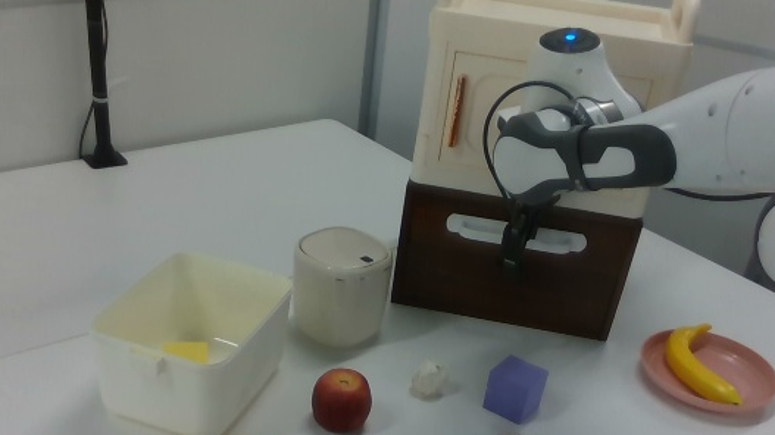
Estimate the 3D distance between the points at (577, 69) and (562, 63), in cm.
1.8
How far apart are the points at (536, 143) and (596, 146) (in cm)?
8.8
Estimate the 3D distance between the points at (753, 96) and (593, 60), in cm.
27.7
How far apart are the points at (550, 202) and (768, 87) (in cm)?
43.6
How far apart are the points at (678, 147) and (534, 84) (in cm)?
27.1
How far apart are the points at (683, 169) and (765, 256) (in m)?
0.161
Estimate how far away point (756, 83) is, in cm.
76.8
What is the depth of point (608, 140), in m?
0.866
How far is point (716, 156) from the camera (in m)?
0.795
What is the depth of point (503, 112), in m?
1.179
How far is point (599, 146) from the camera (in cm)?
87.8
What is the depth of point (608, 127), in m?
0.880
